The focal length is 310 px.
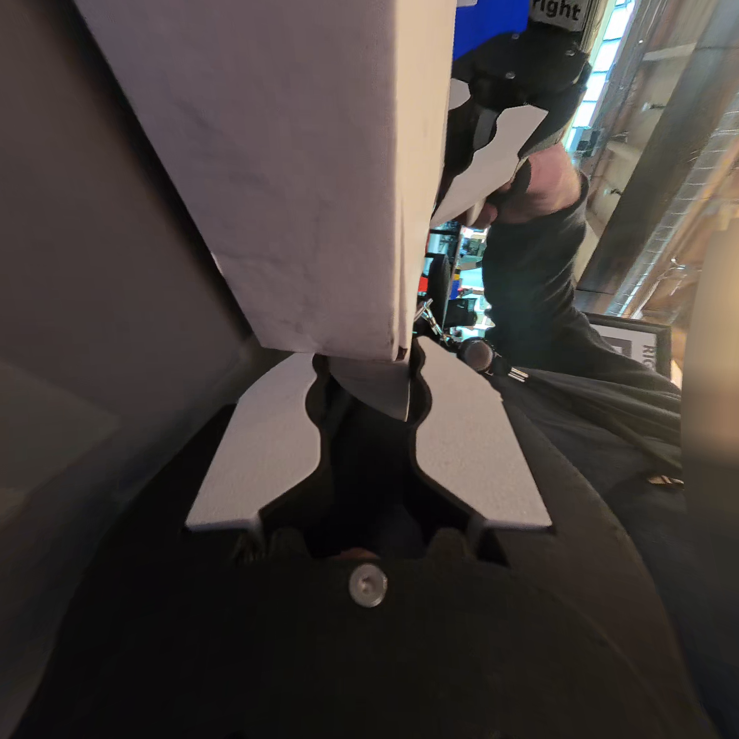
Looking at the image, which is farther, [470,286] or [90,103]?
[470,286]

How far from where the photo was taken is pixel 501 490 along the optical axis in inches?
2.65

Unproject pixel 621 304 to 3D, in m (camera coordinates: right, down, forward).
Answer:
(2.992, -0.775, 3.683)

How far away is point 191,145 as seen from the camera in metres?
0.063

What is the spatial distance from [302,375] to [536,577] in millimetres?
79

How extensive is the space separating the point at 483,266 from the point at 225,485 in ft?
1.295

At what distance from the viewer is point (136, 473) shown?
8.9cm

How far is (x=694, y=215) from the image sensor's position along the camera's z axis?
9.984 ft

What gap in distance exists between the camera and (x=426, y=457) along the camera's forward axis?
7.5 cm

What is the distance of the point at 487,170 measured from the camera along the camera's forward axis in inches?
7.44

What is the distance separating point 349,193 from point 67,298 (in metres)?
0.063

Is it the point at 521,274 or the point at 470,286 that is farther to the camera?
the point at 470,286

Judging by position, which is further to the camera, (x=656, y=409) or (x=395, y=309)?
(x=656, y=409)

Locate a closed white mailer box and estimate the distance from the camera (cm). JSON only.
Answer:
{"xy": [300, 160], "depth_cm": 6.1}

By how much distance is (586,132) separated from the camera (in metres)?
4.910

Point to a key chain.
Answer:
(475, 351)

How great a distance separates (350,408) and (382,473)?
5.4 centimetres

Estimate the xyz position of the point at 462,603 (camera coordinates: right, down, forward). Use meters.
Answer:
(0.014, 0.035, 0.047)

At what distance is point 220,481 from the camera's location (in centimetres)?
6.9
